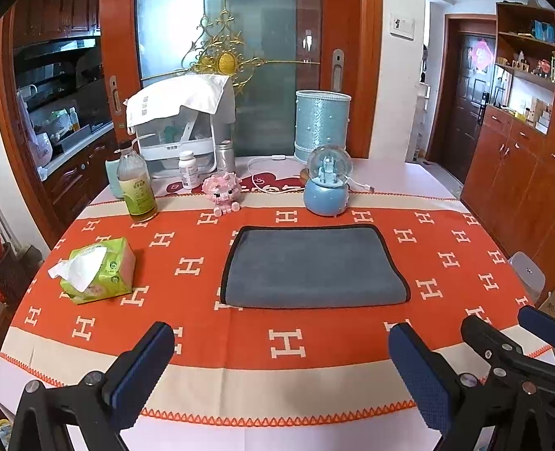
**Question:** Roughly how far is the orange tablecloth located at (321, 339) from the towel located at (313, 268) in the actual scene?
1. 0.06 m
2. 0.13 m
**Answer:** 2.

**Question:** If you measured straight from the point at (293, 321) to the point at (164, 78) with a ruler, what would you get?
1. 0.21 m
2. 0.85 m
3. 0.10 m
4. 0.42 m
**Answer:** 2.

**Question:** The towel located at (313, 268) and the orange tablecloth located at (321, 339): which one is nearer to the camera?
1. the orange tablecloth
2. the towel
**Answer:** 1.

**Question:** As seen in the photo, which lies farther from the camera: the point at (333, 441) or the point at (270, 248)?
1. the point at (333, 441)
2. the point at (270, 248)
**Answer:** 2.

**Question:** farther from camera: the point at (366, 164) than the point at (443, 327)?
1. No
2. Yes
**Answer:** 2.

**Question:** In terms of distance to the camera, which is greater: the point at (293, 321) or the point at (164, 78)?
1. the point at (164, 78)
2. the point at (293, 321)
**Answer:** 1.

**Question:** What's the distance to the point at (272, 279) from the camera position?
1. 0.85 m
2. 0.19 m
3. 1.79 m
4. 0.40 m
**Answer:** 4.

